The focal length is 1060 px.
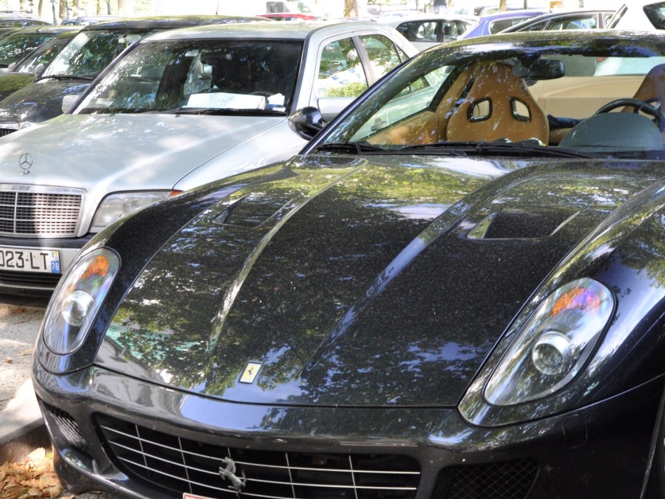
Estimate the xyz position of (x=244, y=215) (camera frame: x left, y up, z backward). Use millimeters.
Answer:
(312, 121, -3774)

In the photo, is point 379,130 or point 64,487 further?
point 379,130

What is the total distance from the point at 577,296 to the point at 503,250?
0.37 meters

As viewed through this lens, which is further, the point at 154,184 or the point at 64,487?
the point at 154,184

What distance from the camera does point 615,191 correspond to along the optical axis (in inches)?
142

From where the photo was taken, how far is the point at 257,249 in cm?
345

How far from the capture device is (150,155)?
6.05 m

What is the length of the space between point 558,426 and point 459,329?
0.41 m

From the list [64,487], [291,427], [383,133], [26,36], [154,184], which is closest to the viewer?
[291,427]

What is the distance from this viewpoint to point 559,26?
16079 millimetres

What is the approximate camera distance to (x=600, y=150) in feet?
13.5

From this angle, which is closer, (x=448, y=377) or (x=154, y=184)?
(x=448, y=377)

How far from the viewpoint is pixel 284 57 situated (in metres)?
6.97

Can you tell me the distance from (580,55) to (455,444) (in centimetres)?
250

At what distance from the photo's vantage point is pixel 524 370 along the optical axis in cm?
275

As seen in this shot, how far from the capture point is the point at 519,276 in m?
3.05

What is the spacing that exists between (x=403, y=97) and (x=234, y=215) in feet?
4.43

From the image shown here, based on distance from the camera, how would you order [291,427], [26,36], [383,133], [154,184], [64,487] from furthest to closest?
1. [26,36]
2. [154,184]
3. [383,133]
4. [64,487]
5. [291,427]

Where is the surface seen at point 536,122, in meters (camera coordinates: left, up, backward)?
(-0.91, 0.57, -4.71)

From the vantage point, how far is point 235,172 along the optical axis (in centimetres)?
603

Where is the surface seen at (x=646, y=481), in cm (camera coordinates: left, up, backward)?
(-86, -63, -284)

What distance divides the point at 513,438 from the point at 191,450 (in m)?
0.89

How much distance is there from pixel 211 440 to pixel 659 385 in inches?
47.9
